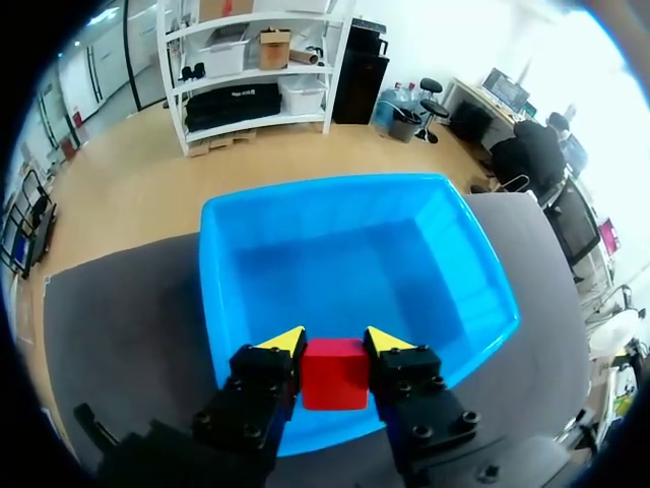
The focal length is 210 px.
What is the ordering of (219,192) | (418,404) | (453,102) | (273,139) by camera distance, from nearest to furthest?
(418,404) → (219,192) → (273,139) → (453,102)

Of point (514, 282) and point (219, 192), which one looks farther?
point (219, 192)

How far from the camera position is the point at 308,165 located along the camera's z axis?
1.298 metres

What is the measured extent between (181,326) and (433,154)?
210.0 centimetres

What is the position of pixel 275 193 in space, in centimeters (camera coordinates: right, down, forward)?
(-4.2, -3.9, 14.3)

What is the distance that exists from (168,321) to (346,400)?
177 mm

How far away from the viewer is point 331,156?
138.1 cm

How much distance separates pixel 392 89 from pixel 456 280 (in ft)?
6.271

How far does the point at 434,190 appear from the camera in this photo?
7.84 inches

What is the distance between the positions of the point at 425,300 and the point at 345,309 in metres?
0.083

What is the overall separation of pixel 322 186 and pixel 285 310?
0.105m

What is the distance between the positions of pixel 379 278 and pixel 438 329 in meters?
0.082

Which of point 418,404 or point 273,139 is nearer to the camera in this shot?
point 418,404

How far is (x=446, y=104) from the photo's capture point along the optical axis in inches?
71.04

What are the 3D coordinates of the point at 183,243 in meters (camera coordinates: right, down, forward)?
(-0.164, -0.006, 0.189)

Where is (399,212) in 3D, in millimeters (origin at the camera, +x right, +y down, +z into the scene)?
(69, -38, 220)

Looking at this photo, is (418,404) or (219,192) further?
(219,192)

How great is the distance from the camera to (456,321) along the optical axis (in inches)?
7.48

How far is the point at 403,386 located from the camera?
60 millimetres

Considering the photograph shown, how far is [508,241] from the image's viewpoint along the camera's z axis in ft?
0.910

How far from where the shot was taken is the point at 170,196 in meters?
1.017

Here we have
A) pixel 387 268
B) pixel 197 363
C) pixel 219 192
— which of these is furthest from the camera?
pixel 219 192

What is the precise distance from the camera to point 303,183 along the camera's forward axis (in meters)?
0.150
